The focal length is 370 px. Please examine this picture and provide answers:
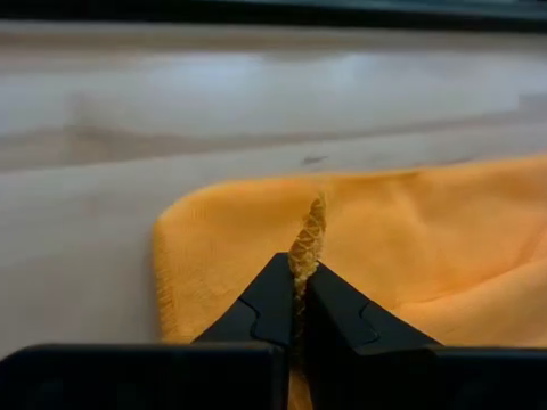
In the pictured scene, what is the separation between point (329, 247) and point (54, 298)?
12.4 centimetres

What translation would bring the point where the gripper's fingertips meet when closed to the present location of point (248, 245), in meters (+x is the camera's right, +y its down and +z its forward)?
(-0.019, -0.001, 0.065)

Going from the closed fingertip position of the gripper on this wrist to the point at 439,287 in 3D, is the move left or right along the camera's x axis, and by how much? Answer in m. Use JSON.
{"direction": "right", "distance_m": 0.079}

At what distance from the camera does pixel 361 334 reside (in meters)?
0.062

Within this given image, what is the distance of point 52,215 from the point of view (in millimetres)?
158

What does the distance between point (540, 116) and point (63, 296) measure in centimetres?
35.2

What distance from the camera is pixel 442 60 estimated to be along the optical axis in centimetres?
29.3

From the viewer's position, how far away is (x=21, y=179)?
16.1cm

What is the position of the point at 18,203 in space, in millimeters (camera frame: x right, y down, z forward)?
(-111, -1, 157)

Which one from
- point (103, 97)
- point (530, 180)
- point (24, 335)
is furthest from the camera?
point (530, 180)

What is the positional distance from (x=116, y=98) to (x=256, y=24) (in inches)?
4.42

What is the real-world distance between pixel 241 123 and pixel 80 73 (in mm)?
89

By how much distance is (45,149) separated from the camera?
0.559 feet

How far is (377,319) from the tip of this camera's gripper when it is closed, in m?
0.044

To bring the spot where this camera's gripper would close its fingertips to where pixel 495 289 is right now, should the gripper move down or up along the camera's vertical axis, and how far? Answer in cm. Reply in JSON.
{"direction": "down", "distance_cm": 2.5}

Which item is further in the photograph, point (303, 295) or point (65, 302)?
point (65, 302)

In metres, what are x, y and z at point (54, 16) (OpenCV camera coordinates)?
(-0.123, -0.106, 0.203)

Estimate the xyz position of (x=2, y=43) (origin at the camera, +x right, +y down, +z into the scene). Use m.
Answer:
(-0.141, -0.084, 0.188)

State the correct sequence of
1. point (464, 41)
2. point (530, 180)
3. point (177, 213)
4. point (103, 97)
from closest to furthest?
point (177, 213)
point (103, 97)
point (530, 180)
point (464, 41)

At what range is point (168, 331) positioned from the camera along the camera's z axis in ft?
0.487

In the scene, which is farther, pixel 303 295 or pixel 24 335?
pixel 24 335

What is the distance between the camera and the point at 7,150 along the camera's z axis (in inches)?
6.49

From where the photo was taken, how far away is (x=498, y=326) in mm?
187

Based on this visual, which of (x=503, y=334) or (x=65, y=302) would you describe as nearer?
(x=65, y=302)

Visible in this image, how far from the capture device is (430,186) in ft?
0.729

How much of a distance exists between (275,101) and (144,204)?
10.2 centimetres

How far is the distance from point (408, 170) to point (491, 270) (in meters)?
0.073
